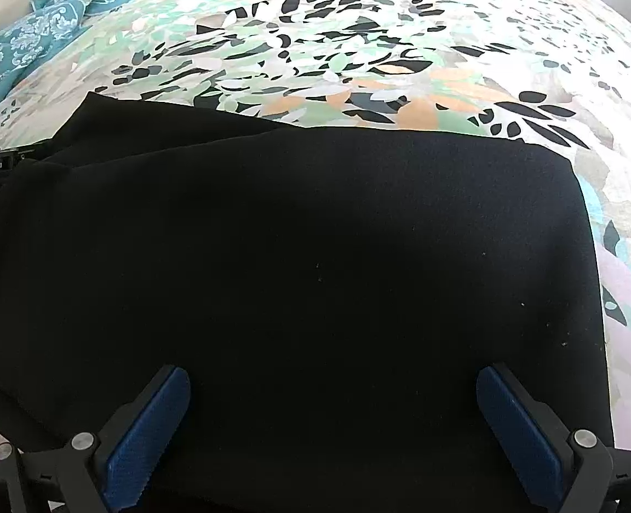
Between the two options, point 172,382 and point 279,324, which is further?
point 279,324

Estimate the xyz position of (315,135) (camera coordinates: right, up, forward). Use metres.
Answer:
(0.000, 0.057, 0.151)

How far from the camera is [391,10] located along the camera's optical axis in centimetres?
32.3

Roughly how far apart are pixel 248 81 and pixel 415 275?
222 millimetres

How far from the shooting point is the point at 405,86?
0.224 meters

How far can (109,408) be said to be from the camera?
4.02 inches

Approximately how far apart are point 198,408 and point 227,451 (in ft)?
0.060

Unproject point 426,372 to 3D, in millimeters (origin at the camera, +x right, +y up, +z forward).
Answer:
(37, -38, 102)

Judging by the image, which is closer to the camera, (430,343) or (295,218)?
(430,343)

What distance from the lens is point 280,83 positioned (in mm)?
241

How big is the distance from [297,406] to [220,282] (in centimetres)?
5.4

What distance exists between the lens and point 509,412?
0.075m

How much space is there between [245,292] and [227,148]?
79 millimetres

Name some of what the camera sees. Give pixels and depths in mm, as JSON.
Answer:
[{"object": "bed", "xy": [436, 74], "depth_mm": 234}, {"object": "black pants", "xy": [283, 288], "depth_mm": 121}]

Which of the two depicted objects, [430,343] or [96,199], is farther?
[96,199]

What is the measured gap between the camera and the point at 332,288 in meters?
0.119

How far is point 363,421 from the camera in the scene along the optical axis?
0.096 metres

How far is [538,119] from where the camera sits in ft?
0.642
